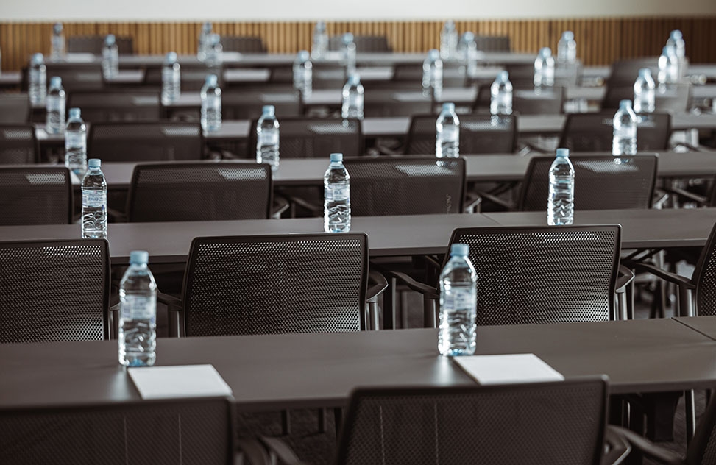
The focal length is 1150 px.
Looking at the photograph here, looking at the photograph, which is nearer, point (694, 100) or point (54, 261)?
point (54, 261)

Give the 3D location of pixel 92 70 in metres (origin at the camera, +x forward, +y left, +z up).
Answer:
(10.70, 2.48, 1.51)

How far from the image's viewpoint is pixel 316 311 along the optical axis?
3525mm

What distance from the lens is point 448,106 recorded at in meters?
6.50

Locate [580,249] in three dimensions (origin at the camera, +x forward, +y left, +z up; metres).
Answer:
(3.64, -0.71, -0.05)

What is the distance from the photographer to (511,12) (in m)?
17.6

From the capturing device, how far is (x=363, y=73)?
1294 centimetres

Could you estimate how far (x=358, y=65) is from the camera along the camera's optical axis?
1494 cm

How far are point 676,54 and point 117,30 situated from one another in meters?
8.15

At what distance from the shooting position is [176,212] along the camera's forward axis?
4.74 metres

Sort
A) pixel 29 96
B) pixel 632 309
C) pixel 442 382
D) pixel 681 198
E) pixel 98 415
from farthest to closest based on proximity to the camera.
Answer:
pixel 29 96, pixel 681 198, pixel 632 309, pixel 442 382, pixel 98 415

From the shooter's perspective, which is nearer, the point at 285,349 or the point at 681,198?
the point at 285,349

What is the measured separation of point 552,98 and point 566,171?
4224mm

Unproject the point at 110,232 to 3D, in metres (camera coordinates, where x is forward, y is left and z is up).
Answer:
(4.30, 0.93, 0.00)

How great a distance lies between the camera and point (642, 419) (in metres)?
3.80

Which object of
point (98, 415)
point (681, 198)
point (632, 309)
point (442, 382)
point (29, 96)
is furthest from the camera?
point (29, 96)

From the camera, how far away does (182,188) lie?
472cm

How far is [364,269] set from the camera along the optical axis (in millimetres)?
3529

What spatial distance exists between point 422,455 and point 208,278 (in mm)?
1392

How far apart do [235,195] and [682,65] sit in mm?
8678

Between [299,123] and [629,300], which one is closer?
[629,300]

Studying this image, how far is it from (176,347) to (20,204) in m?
2.08

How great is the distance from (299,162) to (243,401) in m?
3.72
